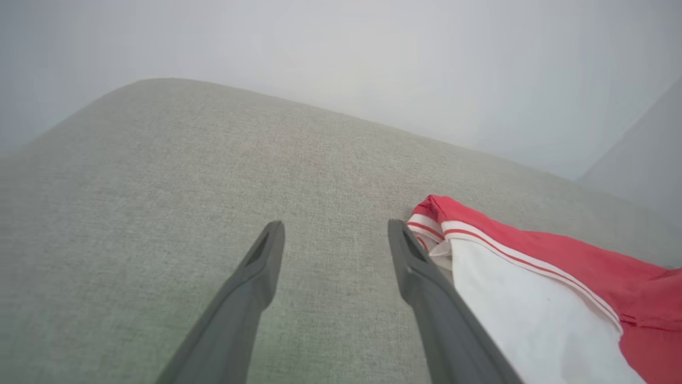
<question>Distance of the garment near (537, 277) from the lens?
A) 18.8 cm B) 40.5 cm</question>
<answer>A</answer>
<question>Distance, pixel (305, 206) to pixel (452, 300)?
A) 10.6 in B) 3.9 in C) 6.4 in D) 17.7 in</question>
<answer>C</answer>
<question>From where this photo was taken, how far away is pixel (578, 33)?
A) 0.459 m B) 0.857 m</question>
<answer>A</answer>
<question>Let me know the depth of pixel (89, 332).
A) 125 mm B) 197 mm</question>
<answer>A</answer>
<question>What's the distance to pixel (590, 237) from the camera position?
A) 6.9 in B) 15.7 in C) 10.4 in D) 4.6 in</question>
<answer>C</answer>
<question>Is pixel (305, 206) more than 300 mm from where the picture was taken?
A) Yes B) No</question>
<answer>B</answer>
